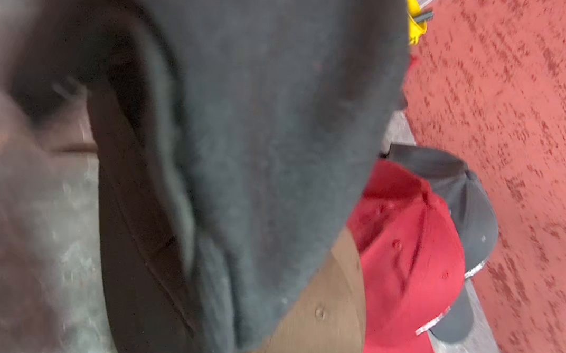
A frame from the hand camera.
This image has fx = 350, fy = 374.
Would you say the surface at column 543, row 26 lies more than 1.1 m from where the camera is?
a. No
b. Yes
a.
